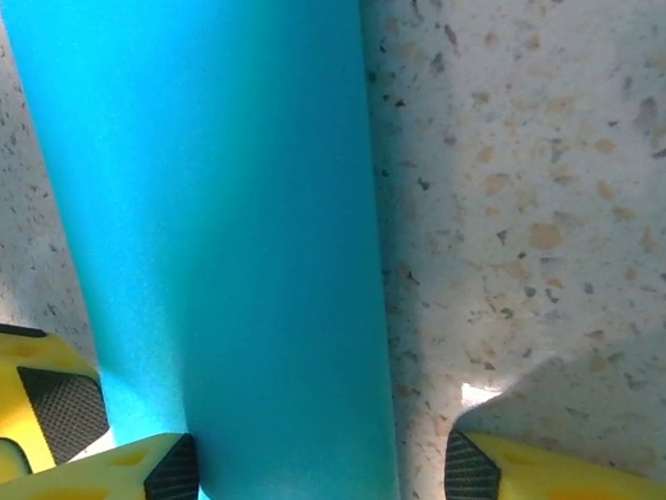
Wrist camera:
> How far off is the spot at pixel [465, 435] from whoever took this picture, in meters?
It's 0.085 m away.
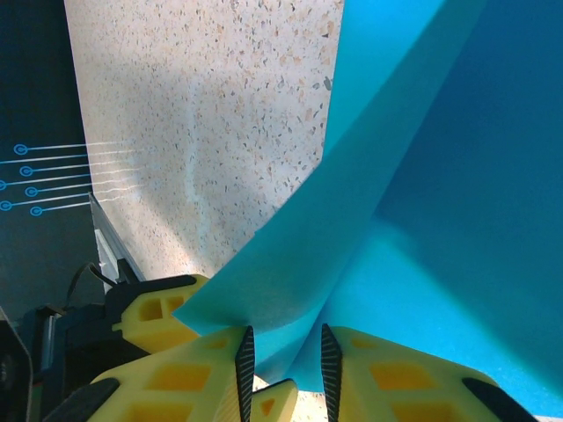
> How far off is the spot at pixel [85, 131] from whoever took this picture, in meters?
It's 0.532 m away.
